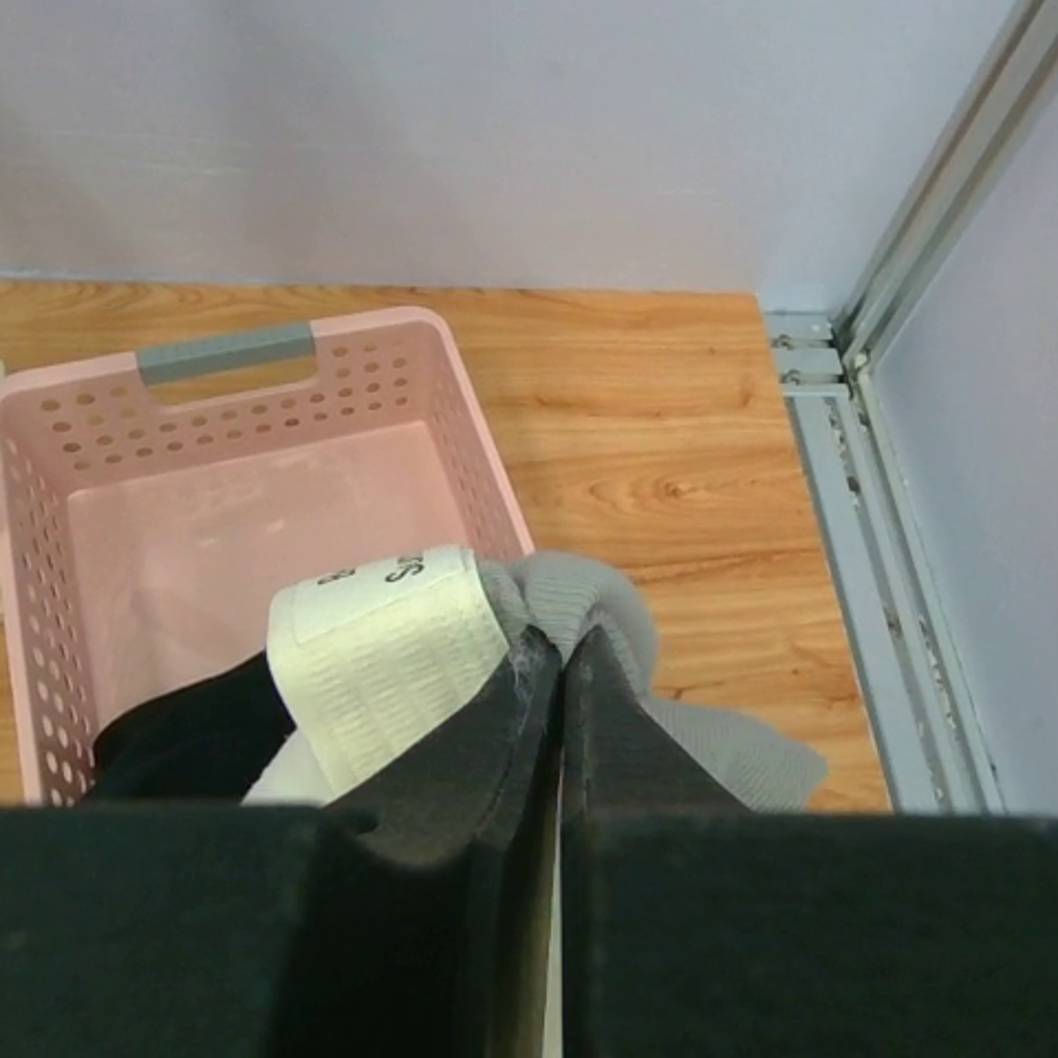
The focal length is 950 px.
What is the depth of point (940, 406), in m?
0.592
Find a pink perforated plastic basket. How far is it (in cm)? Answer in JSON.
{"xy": [170, 508], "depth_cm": 48.6}
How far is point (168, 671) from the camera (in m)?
0.447
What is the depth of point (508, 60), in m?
0.461
